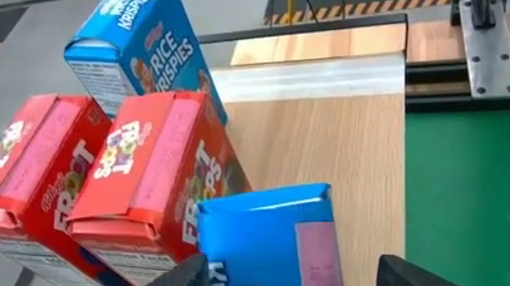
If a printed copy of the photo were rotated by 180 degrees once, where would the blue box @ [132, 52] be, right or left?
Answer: right
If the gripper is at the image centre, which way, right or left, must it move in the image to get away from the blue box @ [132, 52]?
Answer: right
